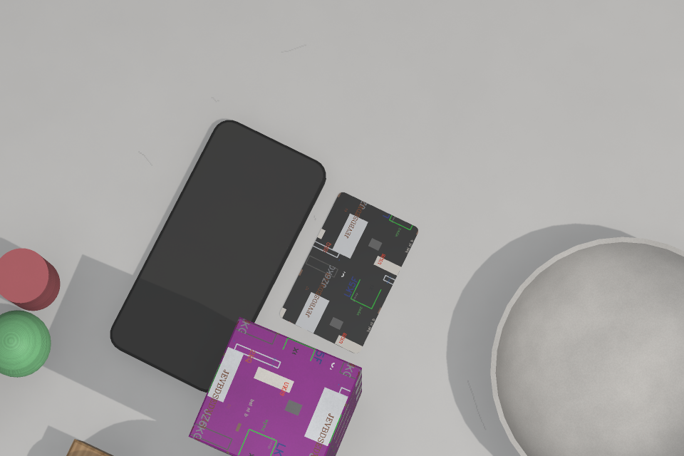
5 centimetres wide hole, the phone pass or not
Return a boolean.
=> False
For my lab report, what is the width of the card (cm)? No need to be exact. Don't use digits.
=> Five centimetres
Whats the length of the card
Give it in cm. No need to be exact. Don't use digits.
=> Nine centimetres
Can u tell how long the phone is
Give it in cm. No need to be exact. Don't use digits.
=> Sixteen centimetres
Check which of the box at x=277, y=397 and the card is farther from the camera.
=> The card
Depth of the phone from the viewer (cm)? No need to be exact. Don't use digits.
=> One hundred twelve centimetres
I'd like to know the distance between the phone at x=217, y=252 and the box at x=277, y=397. Give it in cm. No need to be exact. Don't use digits.
=> Twenty-one centimetres
